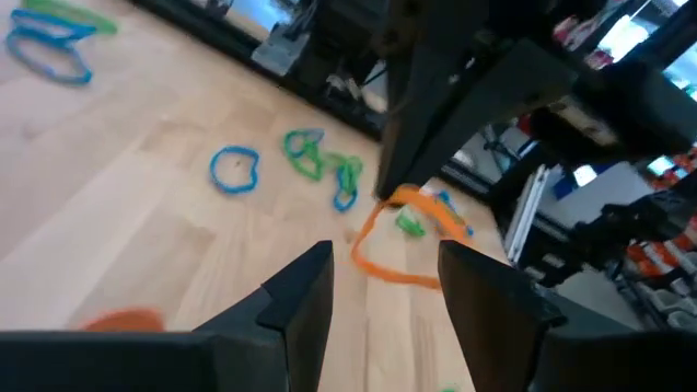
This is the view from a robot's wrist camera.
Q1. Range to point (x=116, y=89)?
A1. 330 millimetres

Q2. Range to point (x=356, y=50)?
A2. 468 millimetres

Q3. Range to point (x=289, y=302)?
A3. 66 millimetres

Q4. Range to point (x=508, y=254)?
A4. 512 millimetres

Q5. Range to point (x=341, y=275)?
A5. 319 millimetres

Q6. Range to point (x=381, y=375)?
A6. 269 millimetres

